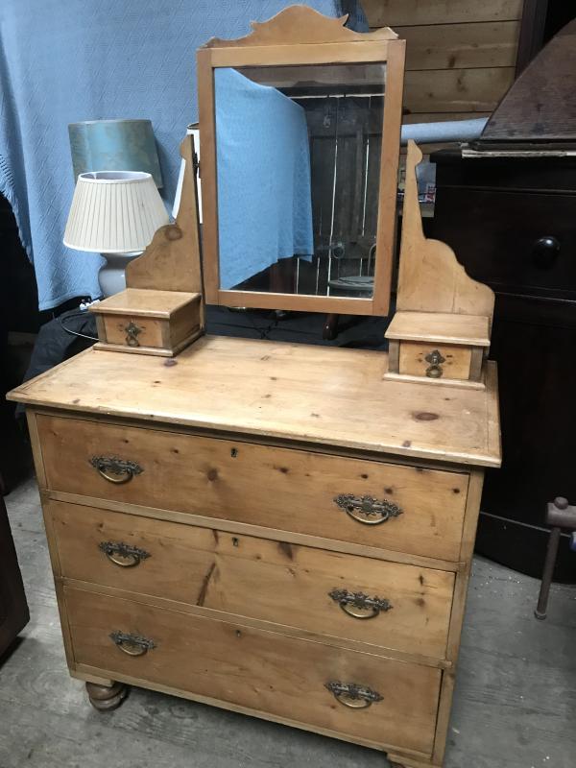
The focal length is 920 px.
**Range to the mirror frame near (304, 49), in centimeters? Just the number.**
202.5

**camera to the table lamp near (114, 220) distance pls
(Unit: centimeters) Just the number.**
253.1

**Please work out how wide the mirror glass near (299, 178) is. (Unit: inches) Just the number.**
14.6

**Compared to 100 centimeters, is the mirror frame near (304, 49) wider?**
no

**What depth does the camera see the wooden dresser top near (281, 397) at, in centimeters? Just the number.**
198.6

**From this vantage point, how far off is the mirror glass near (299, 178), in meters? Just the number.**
2.149

